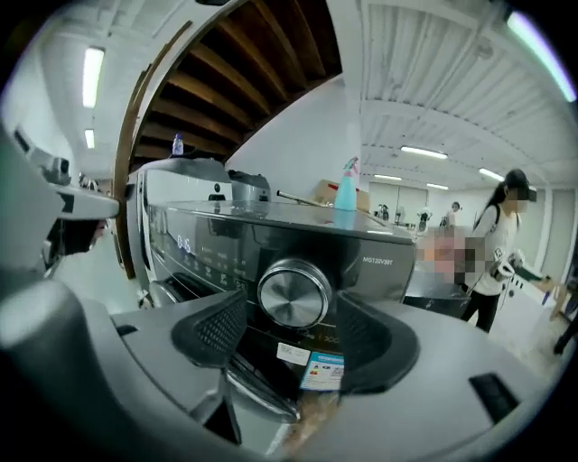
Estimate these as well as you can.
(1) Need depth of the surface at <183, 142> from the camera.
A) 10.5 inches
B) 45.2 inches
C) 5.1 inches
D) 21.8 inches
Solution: B
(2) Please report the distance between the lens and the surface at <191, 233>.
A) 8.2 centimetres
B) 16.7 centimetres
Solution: B
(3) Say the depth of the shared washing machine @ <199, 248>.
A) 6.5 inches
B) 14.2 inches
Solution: A
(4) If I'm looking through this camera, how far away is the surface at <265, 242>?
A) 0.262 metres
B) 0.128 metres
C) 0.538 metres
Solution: B
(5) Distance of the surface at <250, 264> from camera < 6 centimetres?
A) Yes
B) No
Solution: B
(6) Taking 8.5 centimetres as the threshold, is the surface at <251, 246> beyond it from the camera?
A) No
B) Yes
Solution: B
